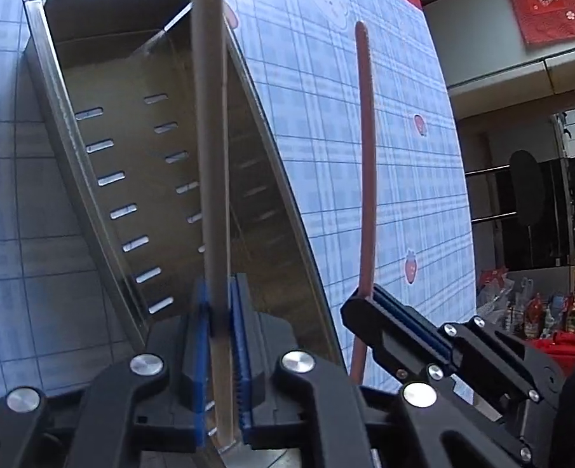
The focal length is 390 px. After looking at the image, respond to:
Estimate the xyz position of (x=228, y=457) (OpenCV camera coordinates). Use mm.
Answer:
(-29, 133, 203)

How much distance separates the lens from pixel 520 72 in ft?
4.463

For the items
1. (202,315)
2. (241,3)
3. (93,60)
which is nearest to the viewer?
(202,315)

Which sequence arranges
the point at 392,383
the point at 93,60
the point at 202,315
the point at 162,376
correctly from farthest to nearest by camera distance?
the point at 392,383 → the point at 93,60 → the point at 202,315 → the point at 162,376

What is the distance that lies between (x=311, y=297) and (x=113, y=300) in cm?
9.8

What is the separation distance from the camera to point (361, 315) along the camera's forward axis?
0.165 m

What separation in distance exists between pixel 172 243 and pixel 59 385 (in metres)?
0.088

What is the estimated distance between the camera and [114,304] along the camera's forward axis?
0.159 meters

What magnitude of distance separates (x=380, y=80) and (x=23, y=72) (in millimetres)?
316

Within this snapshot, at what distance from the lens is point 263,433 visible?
0.072 m

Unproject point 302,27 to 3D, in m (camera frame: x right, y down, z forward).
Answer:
(0.017, -0.161, 0.278)

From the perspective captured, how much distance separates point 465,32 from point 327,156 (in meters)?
1.673

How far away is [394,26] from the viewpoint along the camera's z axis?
40.7 centimetres

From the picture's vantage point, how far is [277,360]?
84mm

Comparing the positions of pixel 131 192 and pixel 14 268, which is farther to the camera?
pixel 131 192

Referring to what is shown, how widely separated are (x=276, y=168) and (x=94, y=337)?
0.116m

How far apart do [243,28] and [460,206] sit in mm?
372

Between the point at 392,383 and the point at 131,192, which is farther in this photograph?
the point at 392,383

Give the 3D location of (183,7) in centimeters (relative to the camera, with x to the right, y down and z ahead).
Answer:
(-4.9, -11.4, 16.9)

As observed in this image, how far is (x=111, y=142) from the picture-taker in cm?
16.5

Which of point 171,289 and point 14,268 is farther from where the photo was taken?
point 171,289

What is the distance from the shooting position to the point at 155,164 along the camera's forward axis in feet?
0.596

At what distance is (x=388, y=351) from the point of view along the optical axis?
6.03 inches
